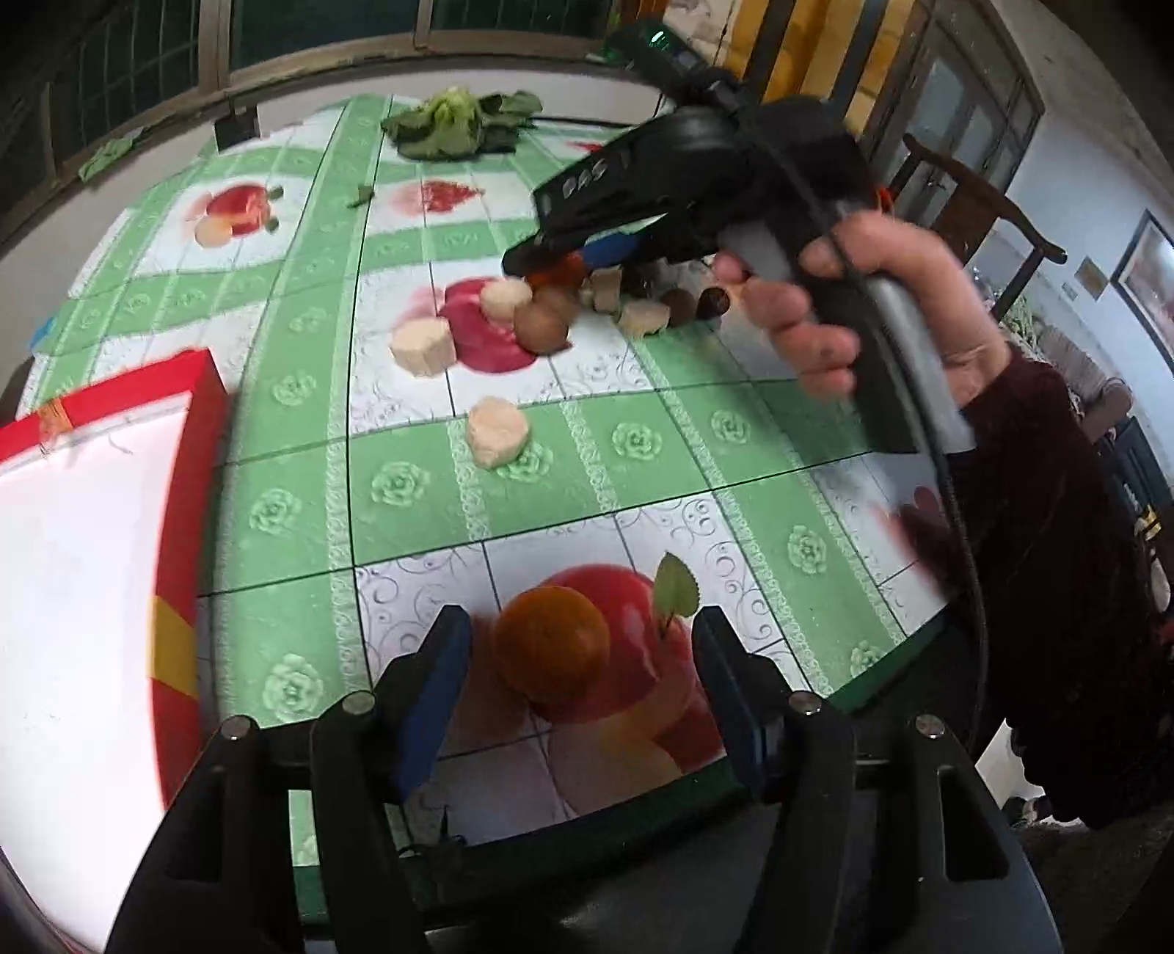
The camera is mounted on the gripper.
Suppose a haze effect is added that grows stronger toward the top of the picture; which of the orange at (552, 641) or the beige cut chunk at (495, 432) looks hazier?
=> The beige cut chunk
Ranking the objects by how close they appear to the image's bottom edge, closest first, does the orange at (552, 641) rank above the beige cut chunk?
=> Yes
